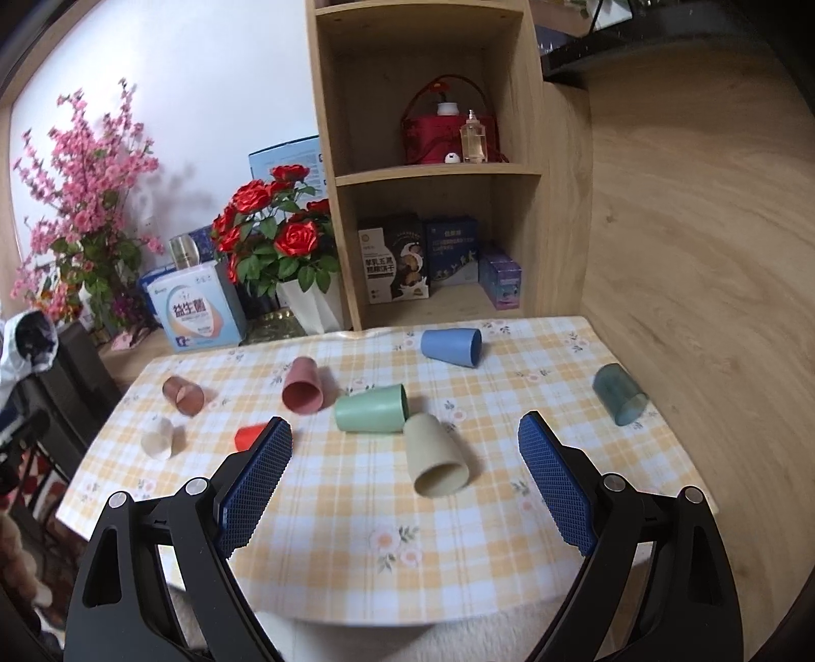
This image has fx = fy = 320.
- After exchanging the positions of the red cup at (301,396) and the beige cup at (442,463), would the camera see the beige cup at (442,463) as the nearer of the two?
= no
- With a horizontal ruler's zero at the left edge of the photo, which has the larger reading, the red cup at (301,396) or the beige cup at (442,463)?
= the beige cup
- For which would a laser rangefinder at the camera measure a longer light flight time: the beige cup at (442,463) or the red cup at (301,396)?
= the red cup
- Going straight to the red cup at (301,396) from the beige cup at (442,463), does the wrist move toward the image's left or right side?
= left
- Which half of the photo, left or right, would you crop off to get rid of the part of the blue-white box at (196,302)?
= left
